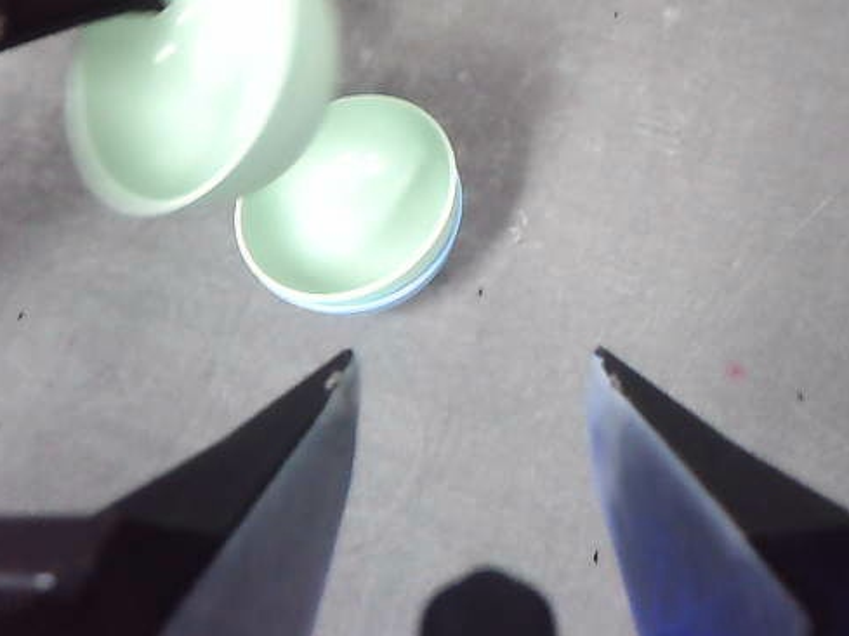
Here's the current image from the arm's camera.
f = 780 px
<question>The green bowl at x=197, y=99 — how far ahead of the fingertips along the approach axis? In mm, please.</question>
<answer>283 mm.</answer>
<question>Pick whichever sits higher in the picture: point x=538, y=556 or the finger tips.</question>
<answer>The finger tips.</answer>
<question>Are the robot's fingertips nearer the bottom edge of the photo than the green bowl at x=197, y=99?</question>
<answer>Yes.</answer>
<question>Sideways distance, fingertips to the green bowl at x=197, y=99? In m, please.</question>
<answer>0.14 m to the left.</answer>
